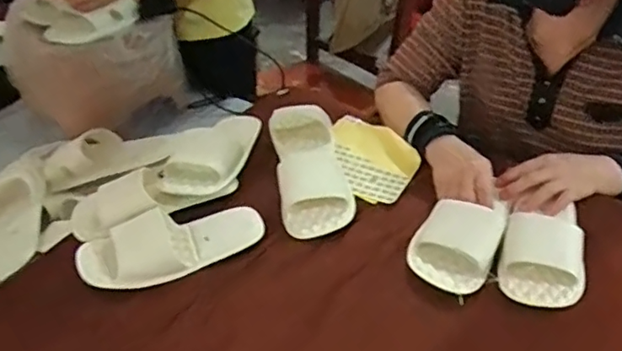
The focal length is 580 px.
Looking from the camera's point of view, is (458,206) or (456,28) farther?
(456,28)

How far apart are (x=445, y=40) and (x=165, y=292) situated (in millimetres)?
582

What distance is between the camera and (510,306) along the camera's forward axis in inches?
26.94

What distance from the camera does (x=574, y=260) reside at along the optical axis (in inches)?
27.59

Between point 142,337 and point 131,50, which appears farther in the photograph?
point 131,50

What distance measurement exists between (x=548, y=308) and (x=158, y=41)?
78.9cm

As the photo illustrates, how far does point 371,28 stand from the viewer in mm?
1595

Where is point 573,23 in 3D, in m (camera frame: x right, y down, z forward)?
(0.371, -0.215, 0.819)

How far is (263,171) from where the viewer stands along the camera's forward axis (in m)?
0.877

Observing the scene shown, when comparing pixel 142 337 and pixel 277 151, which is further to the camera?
pixel 277 151

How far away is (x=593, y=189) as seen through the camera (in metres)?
0.821

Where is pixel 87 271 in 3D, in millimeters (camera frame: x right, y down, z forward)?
(-284, 121, 734)

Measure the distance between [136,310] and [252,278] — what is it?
0.474ft

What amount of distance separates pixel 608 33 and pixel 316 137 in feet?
1.487

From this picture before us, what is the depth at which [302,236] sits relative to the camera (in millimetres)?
781

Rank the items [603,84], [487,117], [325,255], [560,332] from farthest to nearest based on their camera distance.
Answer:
[487,117], [603,84], [325,255], [560,332]

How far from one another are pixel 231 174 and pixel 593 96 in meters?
0.556

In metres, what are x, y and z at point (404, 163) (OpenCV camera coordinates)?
(0.142, -0.018, 0.876)

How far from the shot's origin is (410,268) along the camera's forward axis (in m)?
0.714

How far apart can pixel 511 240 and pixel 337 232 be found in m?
0.224

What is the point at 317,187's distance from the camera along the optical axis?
0.830 meters

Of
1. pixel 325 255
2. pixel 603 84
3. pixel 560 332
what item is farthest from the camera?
pixel 603 84

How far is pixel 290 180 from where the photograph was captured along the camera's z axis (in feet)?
2.784
